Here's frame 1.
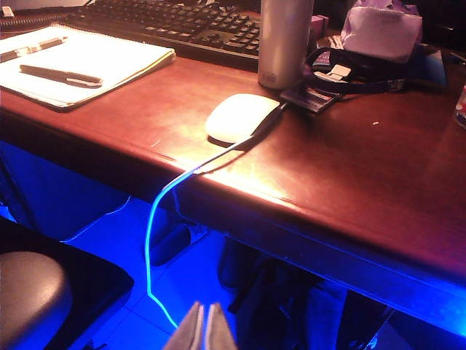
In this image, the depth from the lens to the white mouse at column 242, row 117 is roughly 37.7 centimetres.
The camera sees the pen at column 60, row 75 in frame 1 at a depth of 46.7 centimetres.
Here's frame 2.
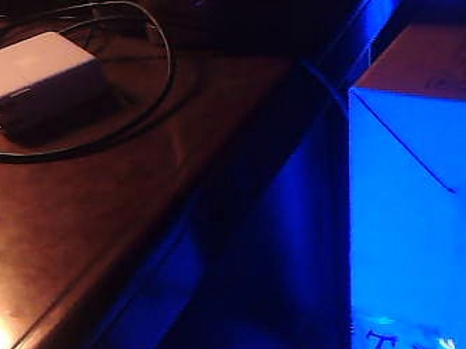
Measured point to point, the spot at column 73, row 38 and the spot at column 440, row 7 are 30.6 centimetres apart.
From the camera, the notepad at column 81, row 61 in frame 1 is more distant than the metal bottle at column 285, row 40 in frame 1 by 9.1 centimetres.
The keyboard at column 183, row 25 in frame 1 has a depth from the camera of 60.5 centimetres.
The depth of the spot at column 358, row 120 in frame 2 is 34.7 centimetres.
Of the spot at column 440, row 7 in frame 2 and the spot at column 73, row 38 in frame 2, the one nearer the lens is the spot at column 440, row 7 in frame 2.
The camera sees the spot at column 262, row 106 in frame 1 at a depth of 39.8 centimetres.
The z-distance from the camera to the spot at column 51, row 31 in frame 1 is 61.8 centimetres.
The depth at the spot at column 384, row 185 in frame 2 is 36.1 centimetres.
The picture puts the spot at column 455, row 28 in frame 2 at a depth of 38.3 centimetres.
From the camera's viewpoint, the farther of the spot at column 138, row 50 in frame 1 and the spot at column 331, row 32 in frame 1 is the spot at column 331, row 32 in frame 1.
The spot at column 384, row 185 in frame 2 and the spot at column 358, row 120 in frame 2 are 4.2 centimetres apart.
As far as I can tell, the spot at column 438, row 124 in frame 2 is 32.5 centimetres from the camera.
